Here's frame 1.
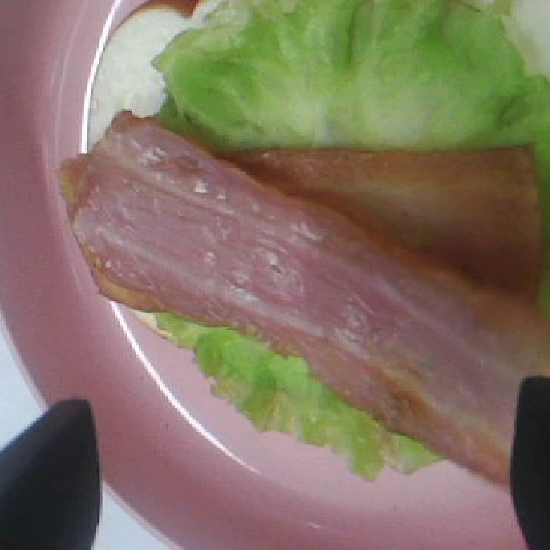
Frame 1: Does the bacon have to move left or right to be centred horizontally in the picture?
right

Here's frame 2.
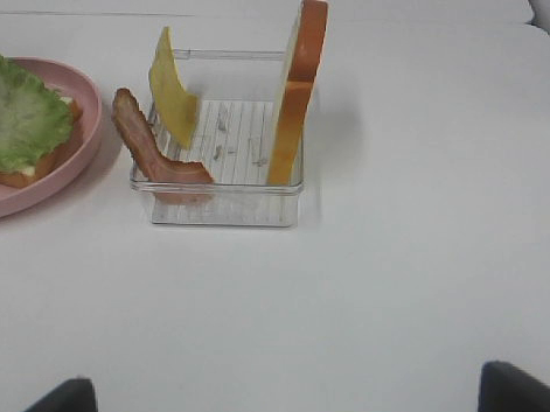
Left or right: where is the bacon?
left

